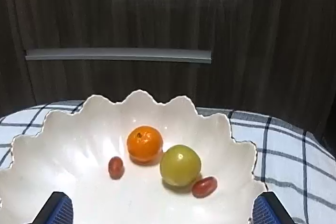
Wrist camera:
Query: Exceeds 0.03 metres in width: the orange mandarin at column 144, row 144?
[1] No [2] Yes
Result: [2] Yes
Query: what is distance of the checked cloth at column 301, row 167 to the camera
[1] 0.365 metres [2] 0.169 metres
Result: [1] 0.365 metres
